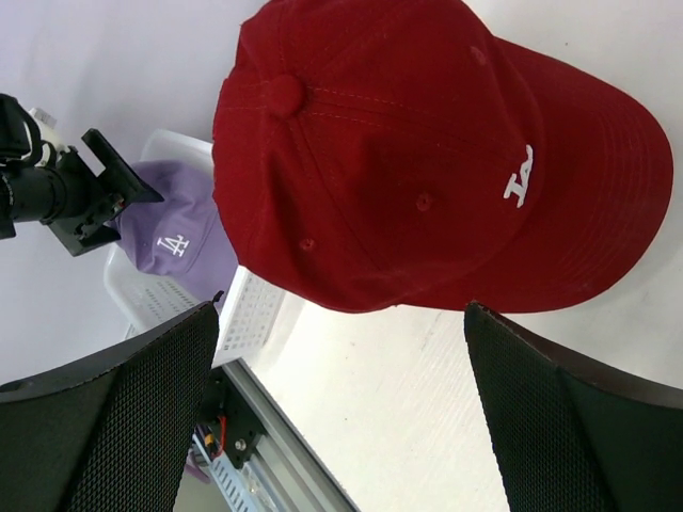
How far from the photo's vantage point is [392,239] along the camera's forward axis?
18.8cm

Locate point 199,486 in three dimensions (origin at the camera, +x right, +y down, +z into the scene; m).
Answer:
(-0.210, 0.328, 0.592)

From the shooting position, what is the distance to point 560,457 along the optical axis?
83 mm

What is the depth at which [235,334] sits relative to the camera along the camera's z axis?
0.464 metres

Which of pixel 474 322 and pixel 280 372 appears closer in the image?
pixel 474 322

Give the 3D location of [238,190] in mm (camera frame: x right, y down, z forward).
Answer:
(-51, -33, 201)

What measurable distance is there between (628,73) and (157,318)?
0.609 meters

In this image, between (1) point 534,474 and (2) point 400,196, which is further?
(2) point 400,196

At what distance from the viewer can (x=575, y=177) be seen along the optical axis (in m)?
0.226

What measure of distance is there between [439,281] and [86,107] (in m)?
0.598

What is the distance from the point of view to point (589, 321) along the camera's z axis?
12.62 inches

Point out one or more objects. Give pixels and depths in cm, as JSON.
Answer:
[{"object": "purple hat", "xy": [176, 240], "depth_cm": 57.9}, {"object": "red hat", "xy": [406, 160], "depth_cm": 16.7}]

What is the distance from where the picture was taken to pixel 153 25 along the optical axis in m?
0.598

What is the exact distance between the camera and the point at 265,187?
17.9 cm

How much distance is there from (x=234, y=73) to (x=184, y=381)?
155mm

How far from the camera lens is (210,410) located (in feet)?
1.786

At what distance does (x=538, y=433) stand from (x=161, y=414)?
0.090 metres
